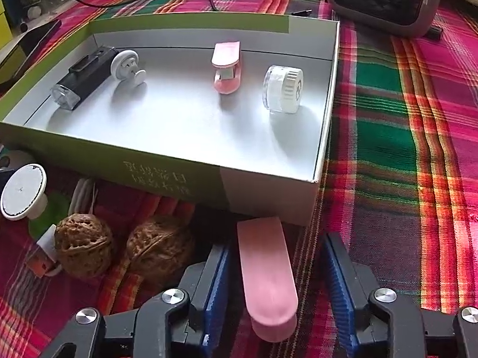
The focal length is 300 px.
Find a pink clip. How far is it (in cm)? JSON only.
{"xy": [265, 262], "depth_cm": 10.2}
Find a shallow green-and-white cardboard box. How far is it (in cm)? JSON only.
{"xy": [172, 137], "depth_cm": 16.9}
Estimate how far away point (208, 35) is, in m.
0.223
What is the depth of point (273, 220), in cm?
11.7
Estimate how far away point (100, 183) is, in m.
0.149
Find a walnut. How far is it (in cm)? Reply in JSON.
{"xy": [81, 236], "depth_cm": 10.2}
